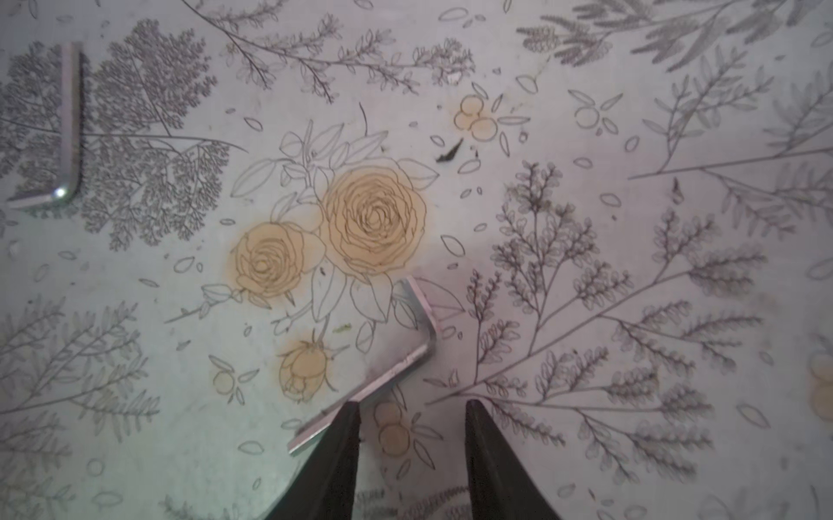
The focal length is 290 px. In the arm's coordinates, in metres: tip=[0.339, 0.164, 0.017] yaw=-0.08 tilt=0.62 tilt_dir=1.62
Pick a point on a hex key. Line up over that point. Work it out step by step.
Hex key: at (391, 374)
Spot straight below the gripper: (409, 413)
Gap right in the image ≈ -0.006 m
Gap up in the image ≈ 0.012 m
Image right, in the arm's axes = (cos(yaw), sin(yaw)) = (cos(-0.08), sin(-0.08)) = (0.997, -0.080)
Image up, in the arm's axes = (-sin(yaw), cos(yaw)) = (0.080, 0.997)
Move = gap right * image right + gap up * image up = -0.006 * (0.997, -0.080) + 0.012 * (0.080, 0.997) = (-0.005, 0.012) m
Target = tip + move = (0.339, 0.164) + (-0.005, 0.012) = (0.334, 0.176) m
Distance to move = sqrt((-0.005)^2 + 0.012^2) = 0.013 m
Lined up before moving (within 0.02 m)? 0.013 < 0.02, so yes
